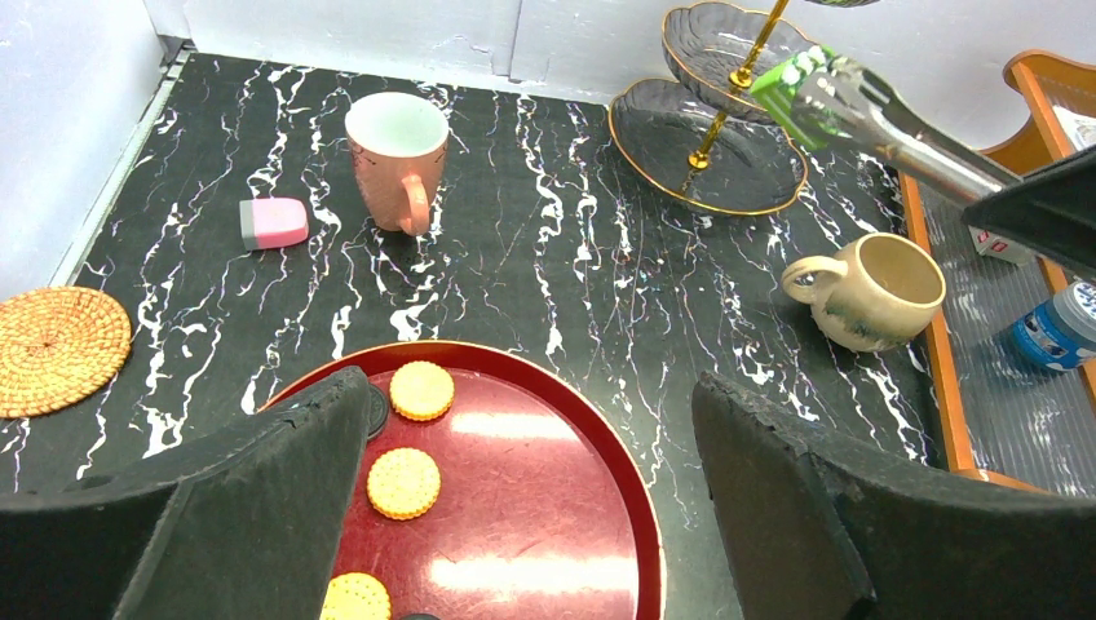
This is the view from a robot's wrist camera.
From this view, does the pink-sided mug at pixel column 397, row 125 appear narrower than 20 centimeters?
A. Yes B. No
Answer:
A
To bring the beige mug at pixel column 876, row 289 to the pink-sided mug at pixel column 397, row 125, is the motion to the right or to the left in the image?
A. right B. left
Answer:
B
Should the beige mug at pixel column 876, row 289 go down or up in the frame in order to reach the pink-sided mug at pixel column 397, row 125?
A. down B. up
Answer:
B
The red tray at pixel column 534, row 543 doesn't move. Which way, right or left, does the beige mug at pixel column 876, row 289 need to travel in the image to reach it?
A. left B. right
Answer:
A
is the beige mug at pixel column 876, row 289 down or up from the red tray at pixel column 534, row 543 in the photo? pick one
A. down B. up
Answer:
B
